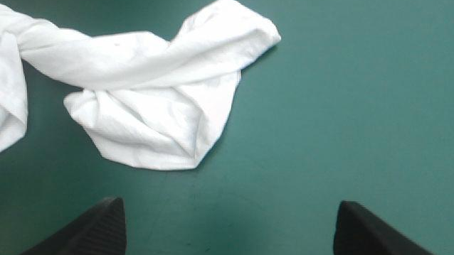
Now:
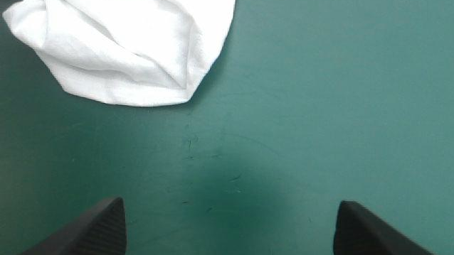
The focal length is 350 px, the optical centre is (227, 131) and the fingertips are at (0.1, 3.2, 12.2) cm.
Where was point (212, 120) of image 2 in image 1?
[212, 181]
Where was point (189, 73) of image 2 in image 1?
[197, 147]
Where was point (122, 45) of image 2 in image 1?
[149, 126]
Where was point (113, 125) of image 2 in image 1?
[137, 183]
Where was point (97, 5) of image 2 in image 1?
[134, 98]
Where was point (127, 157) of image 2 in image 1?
[146, 208]
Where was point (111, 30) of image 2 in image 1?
[142, 115]
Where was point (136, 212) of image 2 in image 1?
[149, 251]
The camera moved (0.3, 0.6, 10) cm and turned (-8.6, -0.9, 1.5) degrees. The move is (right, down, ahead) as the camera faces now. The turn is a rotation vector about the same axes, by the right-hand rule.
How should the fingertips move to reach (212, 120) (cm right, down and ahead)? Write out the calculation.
In image 1: (212, 181)
Lens distortion: small
Without the rotation = (212, 181) rotated by (8.6, 0.9, -1.5) degrees = (218, 128)
Shift in y = 128 − 120 = 8 px, too small to triangulate
Depth ≈ 27.5 cm
Right of the camera = (x − centre x) × depth ÷ focal length = (212 − 227) × 27.5 ÷ 350 = -1.2 cm
Down from the camera = (y − centre y) × depth ÷ focal length = (120 − 131) × 27.5 ÷ 350 = -0.9 cm
From the fingertips = (right, down, depth) − fingertips = (-1.2, -0.9, 27.5) − (0.1, 3.2, 12.2) = (-1.3, -4.1, 15.3) cm
If I closed now, would that point be between the fingertips? no
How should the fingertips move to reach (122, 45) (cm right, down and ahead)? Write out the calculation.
In image 1: (149, 126)
Lens distortion: small
Without the rotation = (149, 126) rotated by (8.6, 0.9, -1.5) degrees = (153, 75)
Shift in x = 153 − 122 = 31 px
Pixels from centre = 153 − 227 = -74 px
Depth = (focal length × move right − pixels from centre × move ahead) ÷ shift = (350 × 0.3 − (-74) × 10) ÷ 31 = (105 − (-740)) ÷ 31 = 845 ÷ 31 = 27.3 cm
Right of the camera = (x − centre x) × depth ÷ focal length = (122 − 227) × 27.3 ÷ 350 = -8.2 cm
Down from the camera = (y − centre y) × depth ÷ focal length = (45 − 131) × 27.3 ÷ 350 = -6.7 cm
From the fingertips = (right, down, depth) − fingertips = (-8.2, -6.7, 27.3) − (0.1, 3.2, 12.2) = (-8.3, -9.9, 15.1) cm
If I closed now, would that point be between the fingertips? no
